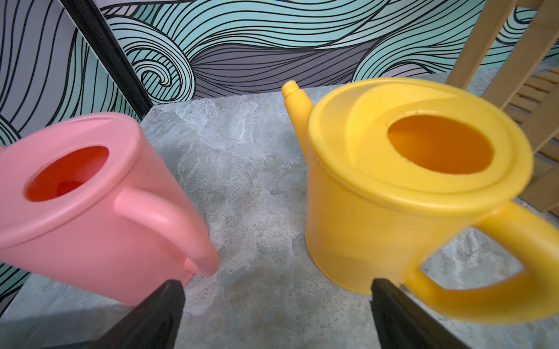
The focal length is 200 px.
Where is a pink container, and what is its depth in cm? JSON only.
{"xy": [103, 227], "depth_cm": 9.9}
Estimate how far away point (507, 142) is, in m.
0.08
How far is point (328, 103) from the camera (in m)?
0.11
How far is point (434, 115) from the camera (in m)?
0.10
